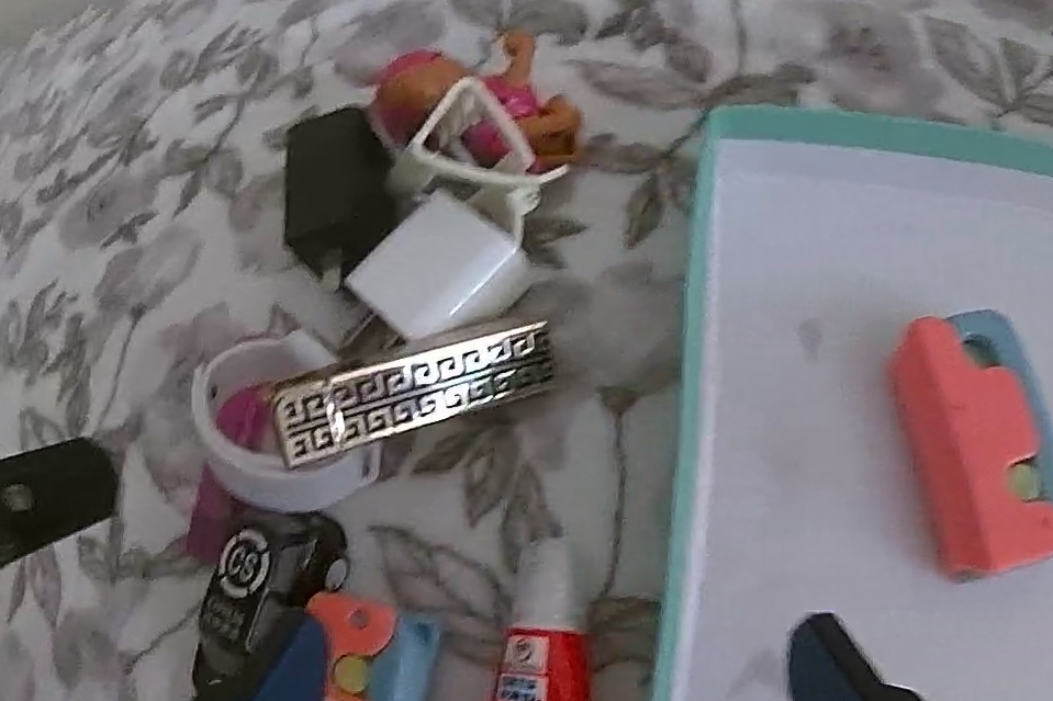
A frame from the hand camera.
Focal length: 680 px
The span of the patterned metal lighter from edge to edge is 0.8 in.
